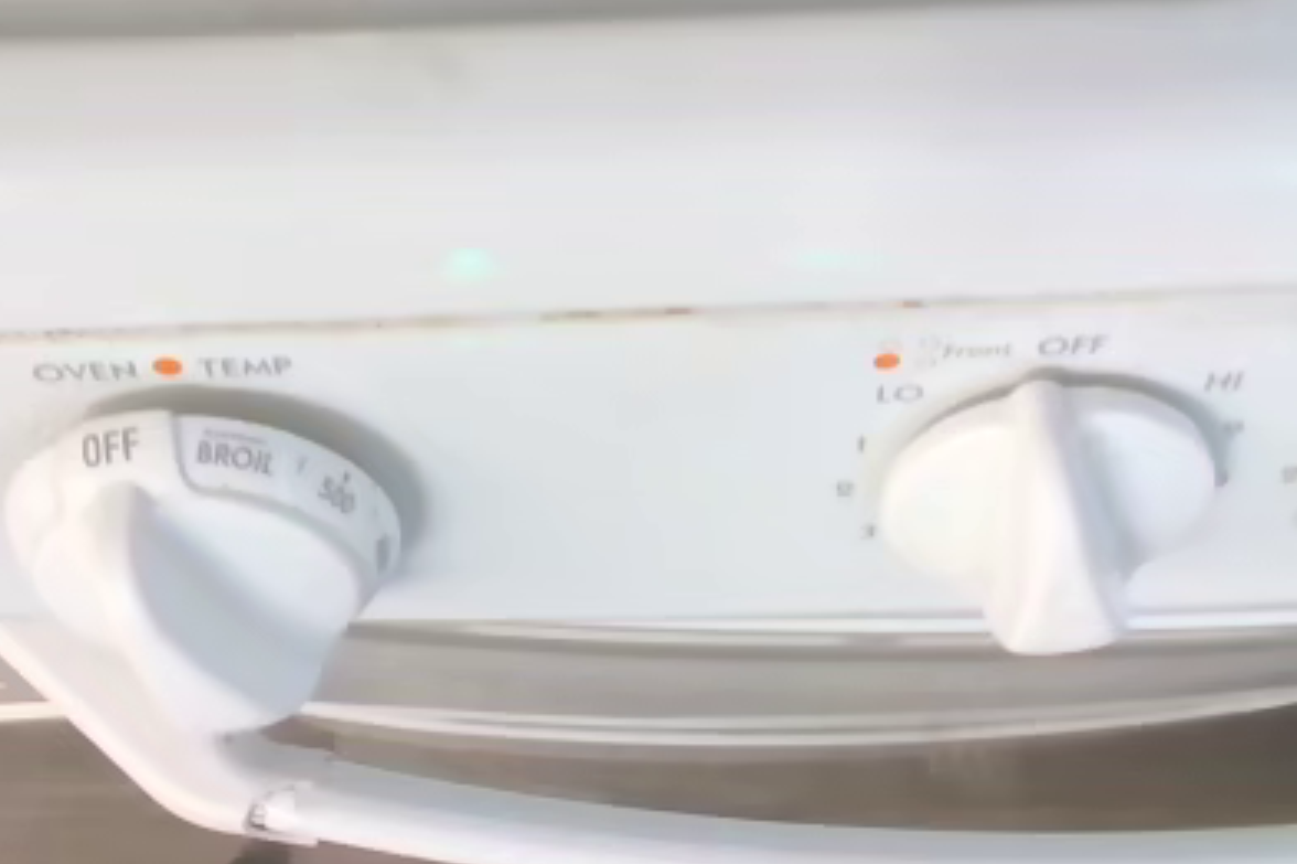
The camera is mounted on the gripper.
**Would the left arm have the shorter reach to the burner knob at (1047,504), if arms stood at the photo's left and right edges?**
no

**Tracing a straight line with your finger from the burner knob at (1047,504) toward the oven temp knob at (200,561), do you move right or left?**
left

